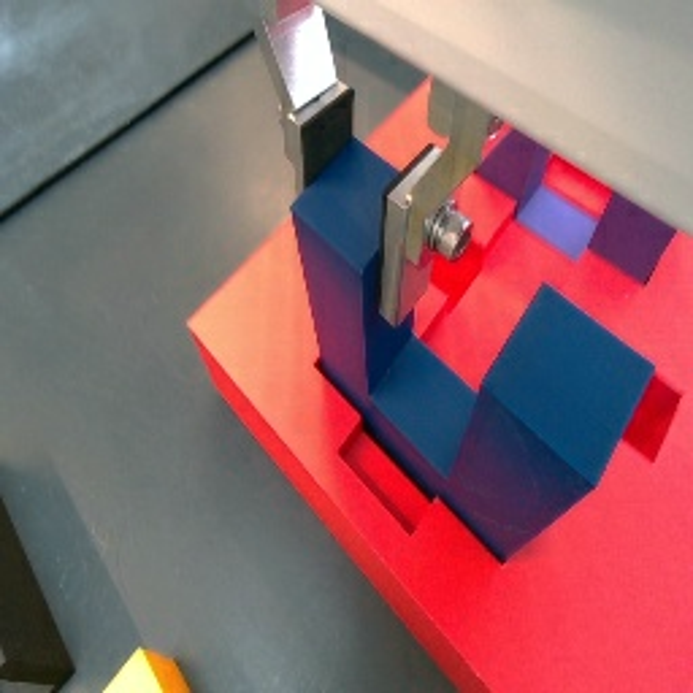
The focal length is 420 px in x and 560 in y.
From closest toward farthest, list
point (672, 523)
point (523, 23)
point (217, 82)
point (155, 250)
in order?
1. point (523, 23)
2. point (672, 523)
3. point (155, 250)
4. point (217, 82)

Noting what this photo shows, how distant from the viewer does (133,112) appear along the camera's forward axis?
377 mm

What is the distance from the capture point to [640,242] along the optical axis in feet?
0.673

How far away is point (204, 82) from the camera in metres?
0.402

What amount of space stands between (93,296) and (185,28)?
0.225m

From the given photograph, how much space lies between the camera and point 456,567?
16.3 centimetres

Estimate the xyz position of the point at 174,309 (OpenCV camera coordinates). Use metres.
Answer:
(-0.113, -0.019, 0.290)

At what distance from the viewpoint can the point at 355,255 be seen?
12.7 centimetres

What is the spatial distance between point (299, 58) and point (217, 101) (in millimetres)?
300

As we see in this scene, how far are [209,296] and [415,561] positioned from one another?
19.8 cm

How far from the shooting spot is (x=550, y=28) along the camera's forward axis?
6.1 cm

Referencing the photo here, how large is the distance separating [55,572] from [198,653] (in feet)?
0.287

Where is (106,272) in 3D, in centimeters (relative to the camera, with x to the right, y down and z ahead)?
(-17.0, -4.1, 30.8)

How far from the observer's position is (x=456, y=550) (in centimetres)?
16.5

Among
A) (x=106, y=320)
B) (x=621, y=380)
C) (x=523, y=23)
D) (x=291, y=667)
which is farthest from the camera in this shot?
(x=106, y=320)

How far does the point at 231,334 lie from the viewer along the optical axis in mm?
214

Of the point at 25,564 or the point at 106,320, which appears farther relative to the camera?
the point at 106,320

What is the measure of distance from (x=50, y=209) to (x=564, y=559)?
0.396m

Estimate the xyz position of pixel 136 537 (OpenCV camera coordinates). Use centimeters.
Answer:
(-11.0, 7.8, 22.8)

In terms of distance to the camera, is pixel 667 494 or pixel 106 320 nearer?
pixel 667 494

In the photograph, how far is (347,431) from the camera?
18.9cm

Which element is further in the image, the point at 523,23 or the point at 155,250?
the point at 155,250
